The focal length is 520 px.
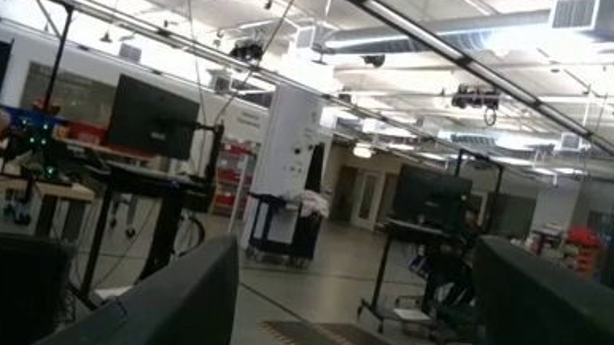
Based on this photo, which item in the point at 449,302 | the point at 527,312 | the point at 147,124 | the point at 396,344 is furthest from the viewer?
the point at 449,302

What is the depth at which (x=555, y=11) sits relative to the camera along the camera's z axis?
11.391 feet

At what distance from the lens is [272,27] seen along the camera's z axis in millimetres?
5157

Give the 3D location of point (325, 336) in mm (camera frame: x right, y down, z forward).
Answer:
(113, 1009, 3184)

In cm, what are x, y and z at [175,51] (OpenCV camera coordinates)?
(-115.6, -106.6, 454.0)

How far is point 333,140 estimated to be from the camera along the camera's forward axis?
5145 millimetres

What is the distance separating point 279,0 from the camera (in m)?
4.769

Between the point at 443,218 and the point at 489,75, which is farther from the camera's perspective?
the point at 489,75

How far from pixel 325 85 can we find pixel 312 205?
1281 millimetres

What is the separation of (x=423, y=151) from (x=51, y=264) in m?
3.591

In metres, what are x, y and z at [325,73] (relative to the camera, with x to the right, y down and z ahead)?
(0.182, -0.981, 5.123)

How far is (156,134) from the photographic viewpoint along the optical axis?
2.880m

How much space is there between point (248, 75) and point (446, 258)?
248.1 centimetres

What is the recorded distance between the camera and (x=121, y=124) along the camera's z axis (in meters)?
2.785

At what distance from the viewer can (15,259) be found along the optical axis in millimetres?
2234

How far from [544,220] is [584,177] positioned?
0.531 m

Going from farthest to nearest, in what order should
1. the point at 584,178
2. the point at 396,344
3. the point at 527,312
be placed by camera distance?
1. the point at 584,178
2. the point at 396,344
3. the point at 527,312

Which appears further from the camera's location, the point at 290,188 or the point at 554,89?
the point at 554,89

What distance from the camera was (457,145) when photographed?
5027 mm

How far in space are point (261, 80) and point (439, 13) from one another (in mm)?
1786

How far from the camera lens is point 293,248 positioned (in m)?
4.653

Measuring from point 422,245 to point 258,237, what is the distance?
142.2 centimetres

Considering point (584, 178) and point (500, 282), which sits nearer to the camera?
point (500, 282)
